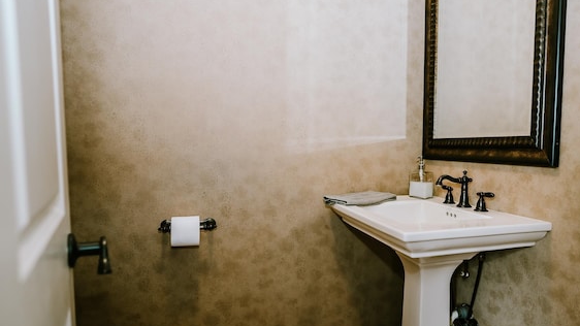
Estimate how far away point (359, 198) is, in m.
1.747
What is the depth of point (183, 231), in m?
1.599
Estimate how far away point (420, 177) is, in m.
1.913
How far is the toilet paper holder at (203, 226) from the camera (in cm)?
166.5
